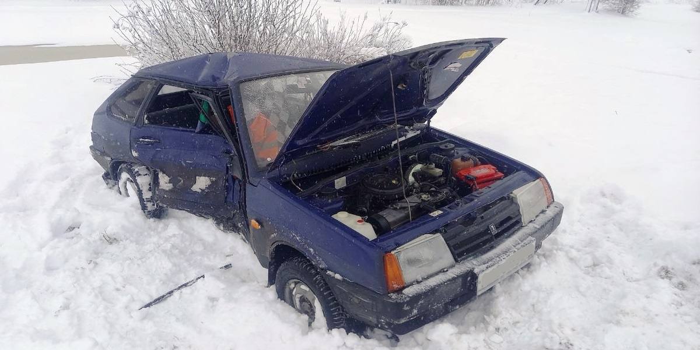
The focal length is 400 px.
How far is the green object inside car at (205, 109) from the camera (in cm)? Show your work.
Edge pixels: (205, 100), (203, 123)
True span ≈ 17.3 cm
Span in the image = √((205 - 203)² + (123 - 100)²) = 23 px
Depth = focal length · true span / span in the image = 400 · 17.3 / 23 = 300.9 cm
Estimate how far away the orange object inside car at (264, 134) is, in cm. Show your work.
Edge pixels: (261, 112), (267, 161)
True span ≈ 33.4 cm
Span in the image = √((267 - 261)² + (161 - 112)²) = 49 px
Depth = focal length · true span / span in the image = 400 · 33.4 / 49 = 272.7 cm
